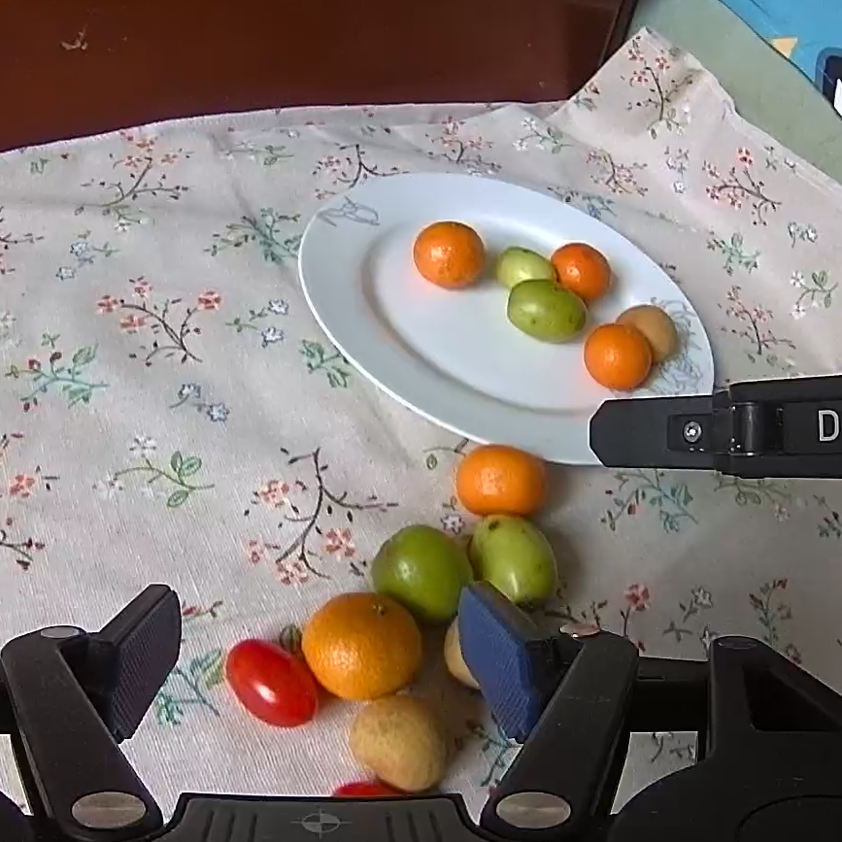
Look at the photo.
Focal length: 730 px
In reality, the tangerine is 33 mm wide.
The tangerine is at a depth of 195 mm.
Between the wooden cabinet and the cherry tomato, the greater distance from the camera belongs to the wooden cabinet.
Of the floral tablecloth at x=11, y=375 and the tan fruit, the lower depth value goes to the tan fruit.
